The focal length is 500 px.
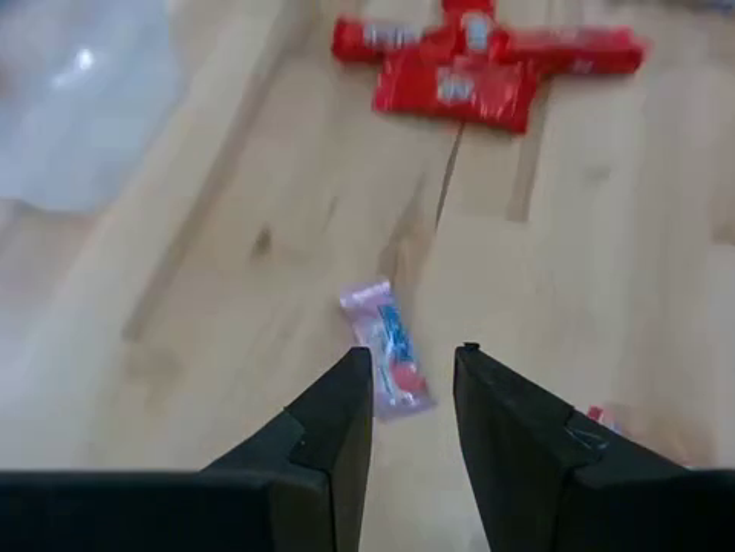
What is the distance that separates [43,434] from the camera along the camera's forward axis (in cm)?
21.4

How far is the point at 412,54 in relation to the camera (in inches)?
11.36

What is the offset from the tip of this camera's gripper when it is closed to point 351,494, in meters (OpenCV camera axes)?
(-0.013, 0.013, -0.035)

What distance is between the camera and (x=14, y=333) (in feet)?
0.781

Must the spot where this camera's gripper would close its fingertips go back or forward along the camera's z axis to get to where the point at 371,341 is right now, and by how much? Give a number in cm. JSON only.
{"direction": "forward", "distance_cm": 11.2}

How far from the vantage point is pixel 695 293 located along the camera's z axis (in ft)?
0.749

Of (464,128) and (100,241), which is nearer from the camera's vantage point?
(100,241)

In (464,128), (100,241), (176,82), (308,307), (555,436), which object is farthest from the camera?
(176,82)

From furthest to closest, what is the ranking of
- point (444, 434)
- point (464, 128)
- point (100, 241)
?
1. point (464, 128)
2. point (100, 241)
3. point (444, 434)

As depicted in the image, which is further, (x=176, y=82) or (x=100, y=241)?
(x=176, y=82)

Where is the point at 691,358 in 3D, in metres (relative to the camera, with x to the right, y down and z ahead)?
(0.142, 0.036, 0.214)

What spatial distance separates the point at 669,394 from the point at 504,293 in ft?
0.264

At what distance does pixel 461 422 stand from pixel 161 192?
0.233 meters

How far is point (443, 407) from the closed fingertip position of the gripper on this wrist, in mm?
110

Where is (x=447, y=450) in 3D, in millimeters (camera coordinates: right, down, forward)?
(33, 71, 202)

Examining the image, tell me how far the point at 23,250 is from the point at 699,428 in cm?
33.2

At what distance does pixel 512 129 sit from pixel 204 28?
22.2 centimetres

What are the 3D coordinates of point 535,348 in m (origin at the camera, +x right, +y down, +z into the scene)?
(0.075, 0.032, 0.220)

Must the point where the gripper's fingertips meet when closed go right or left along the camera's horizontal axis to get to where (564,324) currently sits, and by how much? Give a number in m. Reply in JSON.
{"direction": "right", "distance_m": 0.079}

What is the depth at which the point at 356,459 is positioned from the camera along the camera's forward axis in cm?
7.7

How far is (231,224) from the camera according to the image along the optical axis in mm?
261

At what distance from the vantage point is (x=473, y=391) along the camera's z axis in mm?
89

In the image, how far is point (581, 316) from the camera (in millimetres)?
226

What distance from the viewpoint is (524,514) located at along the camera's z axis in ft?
0.227

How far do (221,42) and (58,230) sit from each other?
0.535 feet

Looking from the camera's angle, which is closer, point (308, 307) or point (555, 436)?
point (555, 436)

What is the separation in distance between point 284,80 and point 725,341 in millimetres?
276
